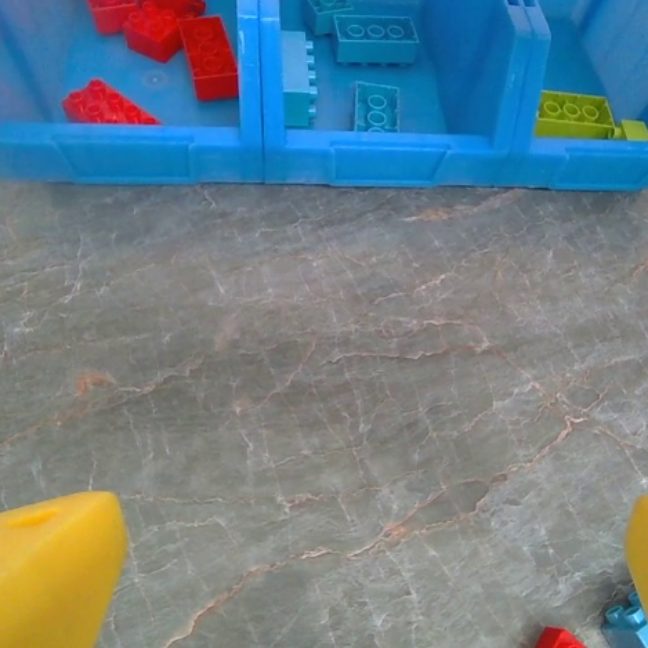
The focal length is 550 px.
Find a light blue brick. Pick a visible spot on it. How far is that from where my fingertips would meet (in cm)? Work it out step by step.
Where the fingertips would meet: at (374, 518), depth ~ 9.4 cm
Light blue brick: at (366, 39), depth ~ 42.6 cm
Ahead = object depth - fingertip depth = 42.6 - 9.4 = 33.2 cm
Right of the fingertips ~ -0.2 cm
Down from the fingertips ~ -25.4 cm
Distance = sqrt(ahead**2 + right**2 + down**2) = sqrt(33.2**2 + (-0.2)**2 + (-25.4)**2) = 41.8 cm
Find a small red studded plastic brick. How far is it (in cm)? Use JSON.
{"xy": [203, 36], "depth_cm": 39.4}
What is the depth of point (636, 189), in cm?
42.2
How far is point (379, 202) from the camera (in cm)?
37.8
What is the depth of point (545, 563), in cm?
28.4
